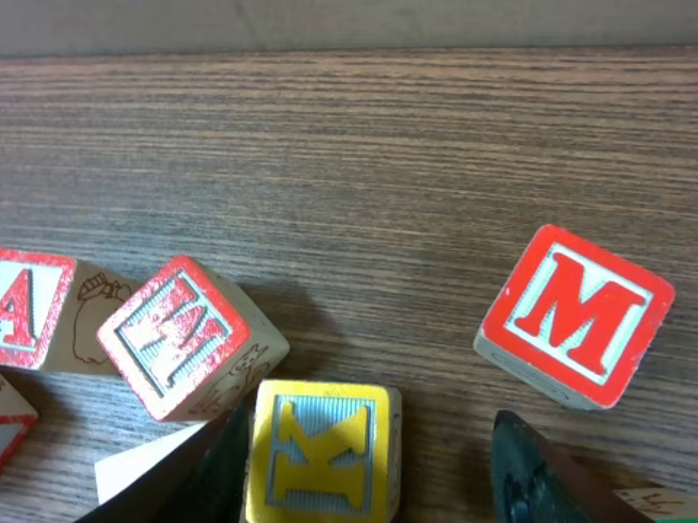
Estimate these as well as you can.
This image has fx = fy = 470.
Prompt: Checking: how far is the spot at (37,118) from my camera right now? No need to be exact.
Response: approximately 19 centimetres

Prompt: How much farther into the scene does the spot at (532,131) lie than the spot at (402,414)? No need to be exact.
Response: approximately 2 centimetres

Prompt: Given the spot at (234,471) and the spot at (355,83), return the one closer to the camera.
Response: the spot at (234,471)

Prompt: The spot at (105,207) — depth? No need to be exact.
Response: approximately 17 centimetres

